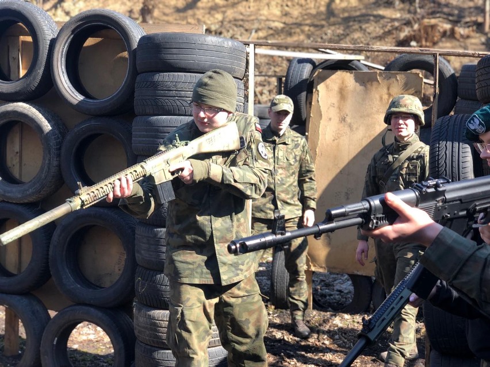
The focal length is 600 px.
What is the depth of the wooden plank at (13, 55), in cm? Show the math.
Edges: (14, 36), (15, 80)
True size ≈ 39.3 cm
Size in the image = √((15 − 14)² + (80 − 36)²) = 44 px
Depth = focal length × true size / size in the image = 600 × 39.3 / 44 = 535.9 cm
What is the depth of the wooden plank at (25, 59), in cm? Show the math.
Edges: (24, 36), (24, 75)
True size ≈ 35.6 cm
Size in the image = 75 − 36 = 39 px
Depth = focal length × true size / size in the image = 600 × 35.6 / 39 = 547.7 cm
